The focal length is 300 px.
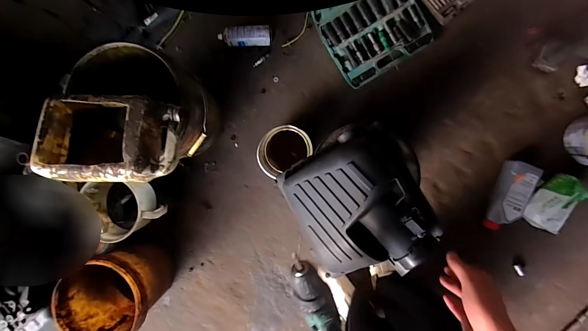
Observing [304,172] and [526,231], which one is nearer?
[304,172]

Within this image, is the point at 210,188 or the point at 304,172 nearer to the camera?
the point at 304,172

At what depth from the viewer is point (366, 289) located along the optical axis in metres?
1.052

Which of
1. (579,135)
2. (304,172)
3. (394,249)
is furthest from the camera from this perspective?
(579,135)

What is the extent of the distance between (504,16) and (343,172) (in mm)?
933

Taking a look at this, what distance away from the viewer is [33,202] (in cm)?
102.4

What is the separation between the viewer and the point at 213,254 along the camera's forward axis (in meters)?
1.126

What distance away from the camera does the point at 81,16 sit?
1.045 metres

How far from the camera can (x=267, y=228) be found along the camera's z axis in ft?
3.623

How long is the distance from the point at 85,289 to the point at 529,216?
1.471 meters

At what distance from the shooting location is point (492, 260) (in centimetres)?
102.9

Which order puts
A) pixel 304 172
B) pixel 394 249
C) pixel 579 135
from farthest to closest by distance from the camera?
pixel 579 135, pixel 304 172, pixel 394 249

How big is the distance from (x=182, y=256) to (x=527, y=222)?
1.216 meters

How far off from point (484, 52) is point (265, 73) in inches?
29.21

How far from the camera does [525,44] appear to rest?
98.4 cm

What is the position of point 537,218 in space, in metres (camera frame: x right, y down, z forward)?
(0.777, 0.169, 0.959)

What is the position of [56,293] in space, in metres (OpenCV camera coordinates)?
(-0.706, 0.379, 0.893)

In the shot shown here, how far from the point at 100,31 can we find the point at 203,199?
29.30 inches

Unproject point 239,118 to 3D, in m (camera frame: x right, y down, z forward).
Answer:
(-0.199, -0.174, 1.104)

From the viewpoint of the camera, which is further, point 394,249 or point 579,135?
point 579,135

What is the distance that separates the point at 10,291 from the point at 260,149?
0.926 meters

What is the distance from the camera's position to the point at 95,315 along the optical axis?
101.2cm

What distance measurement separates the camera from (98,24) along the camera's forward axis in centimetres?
111.1
